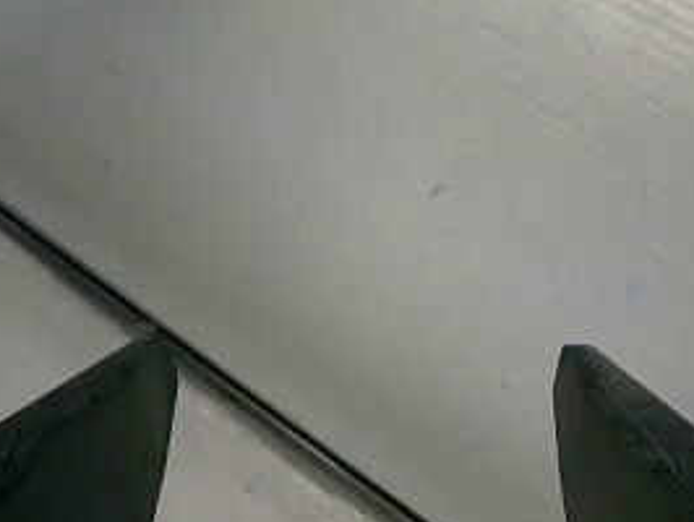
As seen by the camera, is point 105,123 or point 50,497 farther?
point 105,123

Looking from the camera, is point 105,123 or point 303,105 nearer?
point 303,105

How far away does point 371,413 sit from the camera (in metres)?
0.39

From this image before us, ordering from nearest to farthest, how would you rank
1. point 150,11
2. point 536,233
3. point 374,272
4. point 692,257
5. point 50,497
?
point 50,497
point 692,257
point 536,233
point 374,272
point 150,11

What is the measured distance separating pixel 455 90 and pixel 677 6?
8.1cm

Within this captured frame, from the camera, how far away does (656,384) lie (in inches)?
12.93

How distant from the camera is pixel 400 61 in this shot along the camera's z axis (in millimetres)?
370

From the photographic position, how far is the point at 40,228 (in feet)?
1.56

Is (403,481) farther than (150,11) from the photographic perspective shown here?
No

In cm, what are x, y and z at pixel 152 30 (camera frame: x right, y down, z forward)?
(-8.1, -9.7, 43.2)

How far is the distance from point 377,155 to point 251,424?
12.0 centimetres

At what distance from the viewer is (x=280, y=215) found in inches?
15.90

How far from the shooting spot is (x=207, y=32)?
0.42 metres

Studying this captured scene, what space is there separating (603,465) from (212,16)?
1.108 ft

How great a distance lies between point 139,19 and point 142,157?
5.8 cm

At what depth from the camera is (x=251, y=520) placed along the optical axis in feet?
1.36

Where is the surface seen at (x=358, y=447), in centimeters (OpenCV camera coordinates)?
(0.5, 7.1, 39.2)

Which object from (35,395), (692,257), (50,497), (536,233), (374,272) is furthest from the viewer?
(35,395)

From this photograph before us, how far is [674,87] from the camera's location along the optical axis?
1.045 ft

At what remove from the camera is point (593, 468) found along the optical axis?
118 mm

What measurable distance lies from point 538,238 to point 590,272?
0.02 meters

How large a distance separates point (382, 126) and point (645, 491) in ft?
0.96

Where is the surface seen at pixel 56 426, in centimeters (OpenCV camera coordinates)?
(-3.1, 1.7, 11.0)
